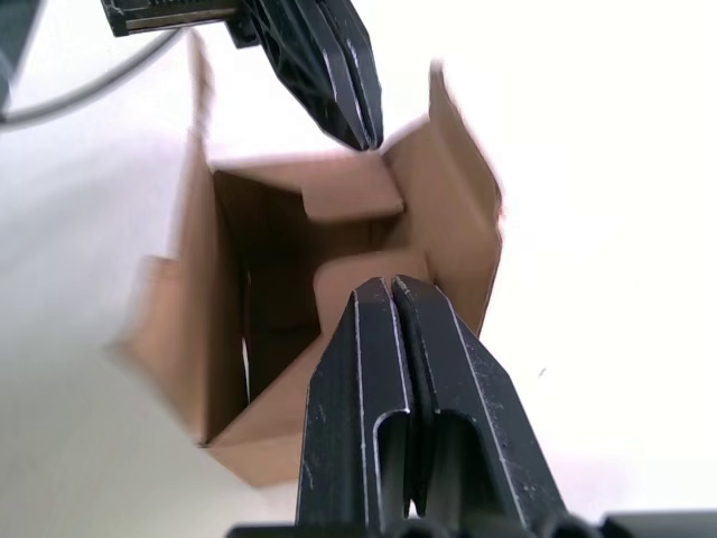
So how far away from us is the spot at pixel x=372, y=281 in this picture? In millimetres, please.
89 mm
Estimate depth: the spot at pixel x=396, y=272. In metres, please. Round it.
0.13 m
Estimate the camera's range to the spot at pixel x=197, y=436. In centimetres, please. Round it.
10 cm
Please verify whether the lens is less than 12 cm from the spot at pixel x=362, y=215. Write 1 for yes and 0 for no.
0
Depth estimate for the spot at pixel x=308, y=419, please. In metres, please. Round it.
0.06 m
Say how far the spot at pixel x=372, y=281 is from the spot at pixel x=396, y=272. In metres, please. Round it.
0.04 m
